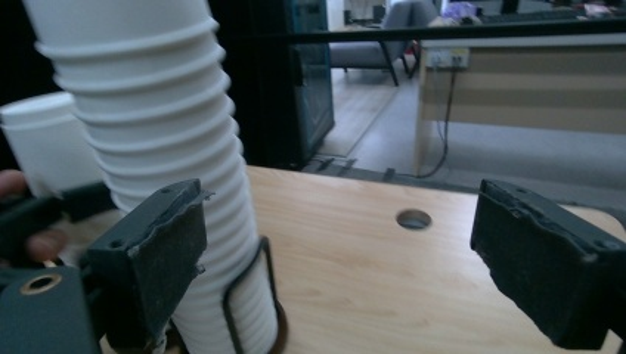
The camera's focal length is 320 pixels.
The point at (x=396, y=193) is at a depth of 1.7 feet.
Measured in 3D, the distance from the point at (x=523, y=121) to the point at (x=396, y=193) is 4.0 feet.
In camera coordinates, the point at (x=523, y=121) has a depth of 4.6 feet.
Seen from the camera, the point at (x=71, y=202) lies at a depth of 0.7 feet.
Measured from the camera, the point at (x=428, y=16) is 10.1 feet away.
